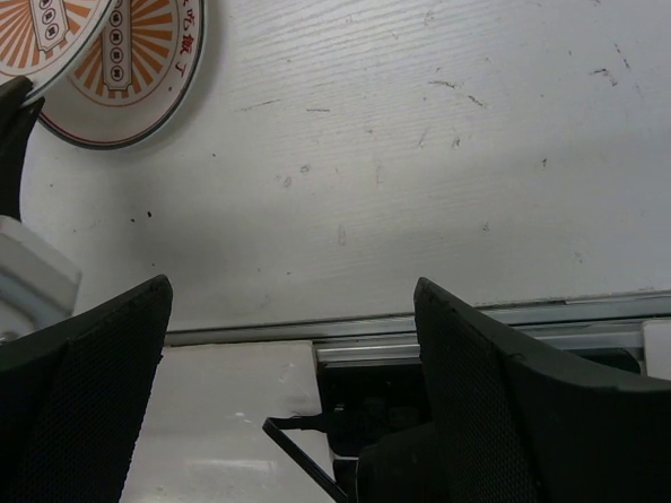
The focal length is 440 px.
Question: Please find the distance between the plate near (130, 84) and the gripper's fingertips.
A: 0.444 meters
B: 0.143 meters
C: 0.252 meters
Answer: C: 0.252 meters

